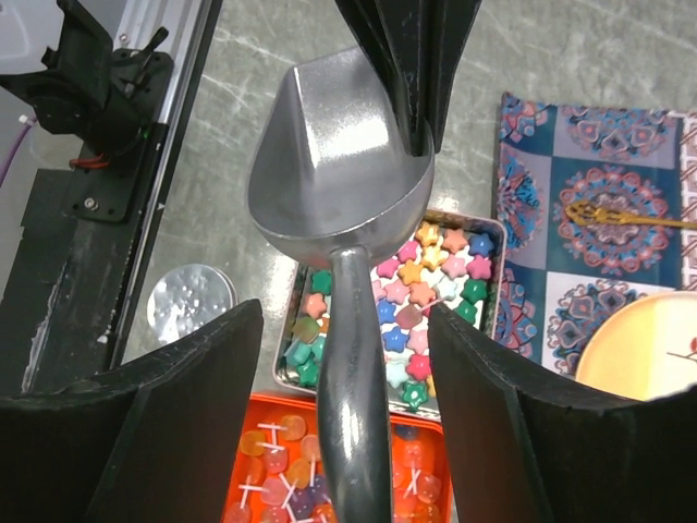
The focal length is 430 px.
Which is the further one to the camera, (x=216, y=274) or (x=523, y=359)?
(x=216, y=274)

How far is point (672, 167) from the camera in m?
0.414

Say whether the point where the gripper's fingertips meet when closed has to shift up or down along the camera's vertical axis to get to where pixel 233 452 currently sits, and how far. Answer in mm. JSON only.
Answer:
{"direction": "down", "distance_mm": 37}

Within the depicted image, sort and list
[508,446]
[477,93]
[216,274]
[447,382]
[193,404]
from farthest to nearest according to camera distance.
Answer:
[477,93]
[216,274]
[447,382]
[193,404]
[508,446]

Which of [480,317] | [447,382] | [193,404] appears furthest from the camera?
[480,317]

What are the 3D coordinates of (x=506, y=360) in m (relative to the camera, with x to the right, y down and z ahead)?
(0.032, 0.022, 0.092)

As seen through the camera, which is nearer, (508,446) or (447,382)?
(508,446)

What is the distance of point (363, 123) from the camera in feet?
0.736

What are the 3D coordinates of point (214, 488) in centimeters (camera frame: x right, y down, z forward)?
(-3.6, 5.8, 10.7)

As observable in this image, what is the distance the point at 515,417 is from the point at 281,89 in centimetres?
20.9

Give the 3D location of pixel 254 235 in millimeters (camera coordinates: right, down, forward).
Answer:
(-103, -24, 429)

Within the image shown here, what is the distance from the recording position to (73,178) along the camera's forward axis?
447 millimetres

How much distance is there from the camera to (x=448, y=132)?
1.443 feet

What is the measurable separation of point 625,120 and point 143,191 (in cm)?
50.0

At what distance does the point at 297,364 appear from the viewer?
1.238 ft

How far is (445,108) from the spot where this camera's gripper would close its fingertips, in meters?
0.091

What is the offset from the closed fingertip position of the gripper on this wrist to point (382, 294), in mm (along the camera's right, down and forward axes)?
(29, 14, 242)

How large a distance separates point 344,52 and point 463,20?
0.333 feet

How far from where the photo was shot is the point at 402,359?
1.247 feet

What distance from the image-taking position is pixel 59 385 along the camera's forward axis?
406 mm

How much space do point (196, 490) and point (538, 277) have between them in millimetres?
369

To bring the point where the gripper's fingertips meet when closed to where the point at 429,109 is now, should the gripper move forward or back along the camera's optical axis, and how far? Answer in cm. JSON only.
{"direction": "forward", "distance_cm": 2.0}

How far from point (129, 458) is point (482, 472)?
6.5 centimetres

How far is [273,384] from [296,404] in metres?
0.067

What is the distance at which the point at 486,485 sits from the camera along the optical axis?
82 mm

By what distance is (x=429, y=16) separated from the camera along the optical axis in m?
0.142

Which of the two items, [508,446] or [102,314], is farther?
[102,314]
